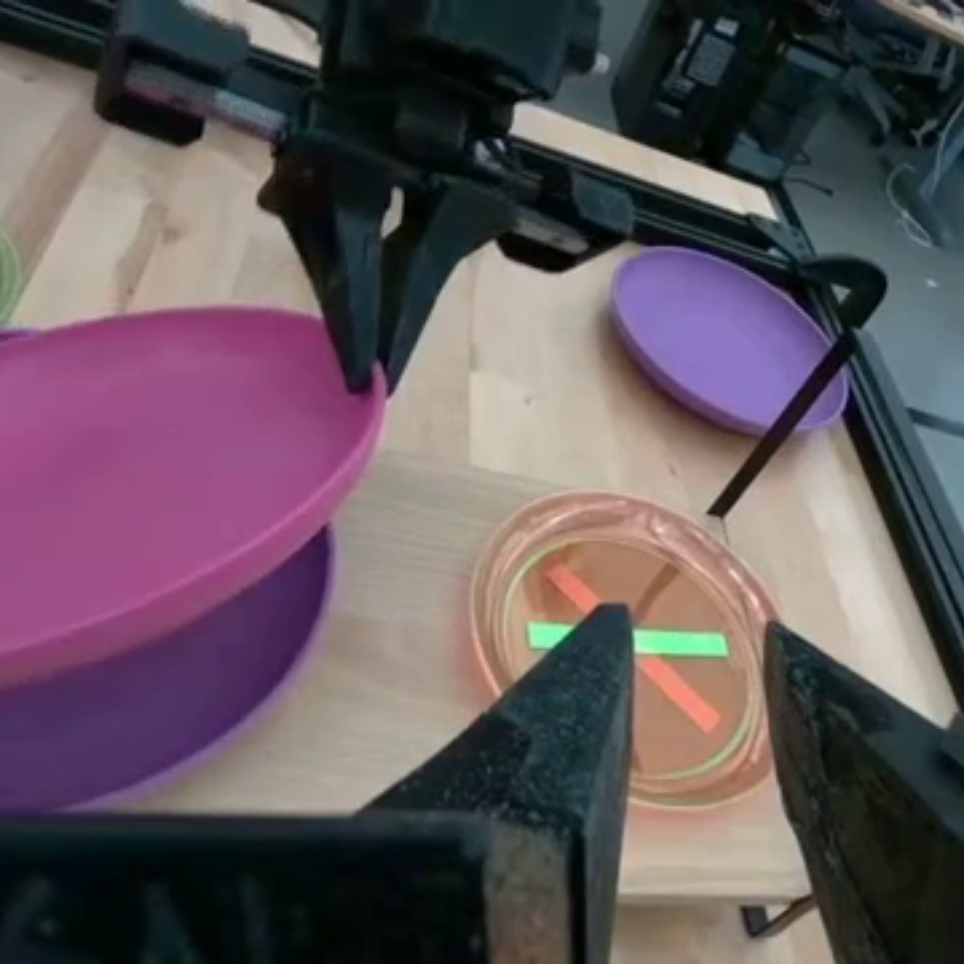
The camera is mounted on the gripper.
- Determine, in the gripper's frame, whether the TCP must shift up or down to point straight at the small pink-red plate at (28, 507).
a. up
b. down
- b
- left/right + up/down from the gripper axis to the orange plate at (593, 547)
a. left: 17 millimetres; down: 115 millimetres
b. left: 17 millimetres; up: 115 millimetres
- a
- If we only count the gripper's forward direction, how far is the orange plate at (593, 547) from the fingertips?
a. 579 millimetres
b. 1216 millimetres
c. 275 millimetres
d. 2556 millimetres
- c
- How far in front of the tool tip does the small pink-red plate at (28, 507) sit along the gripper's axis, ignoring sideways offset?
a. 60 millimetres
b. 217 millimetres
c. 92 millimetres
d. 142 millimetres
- d
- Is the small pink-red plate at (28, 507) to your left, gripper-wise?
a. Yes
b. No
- a
